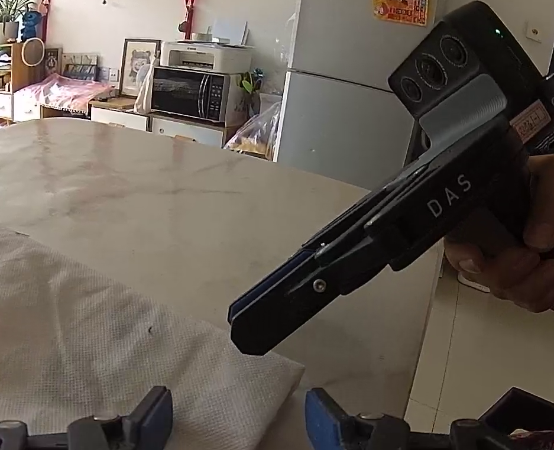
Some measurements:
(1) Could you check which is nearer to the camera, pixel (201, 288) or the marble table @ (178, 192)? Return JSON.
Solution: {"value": "pixel (201, 288)"}
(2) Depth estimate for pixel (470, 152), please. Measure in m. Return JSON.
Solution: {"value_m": 0.153}
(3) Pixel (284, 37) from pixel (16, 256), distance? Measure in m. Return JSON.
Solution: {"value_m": 2.304}
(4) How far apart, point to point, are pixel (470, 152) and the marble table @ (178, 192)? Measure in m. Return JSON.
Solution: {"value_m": 0.286}
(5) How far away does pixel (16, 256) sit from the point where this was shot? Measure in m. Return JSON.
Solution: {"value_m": 0.213}
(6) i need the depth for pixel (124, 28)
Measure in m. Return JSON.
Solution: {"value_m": 2.618}
